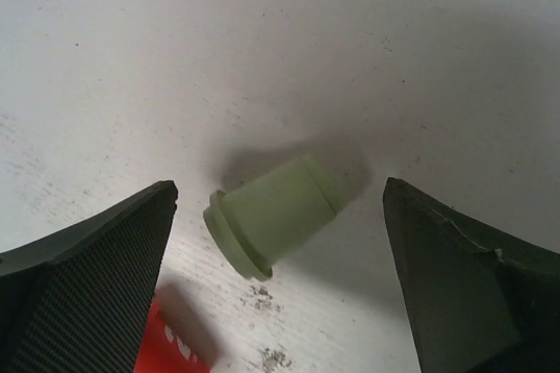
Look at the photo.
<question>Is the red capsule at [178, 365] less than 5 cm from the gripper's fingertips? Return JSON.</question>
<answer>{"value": false}</answer>
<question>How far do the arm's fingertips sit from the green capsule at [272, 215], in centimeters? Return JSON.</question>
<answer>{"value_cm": 1.4}</answer>
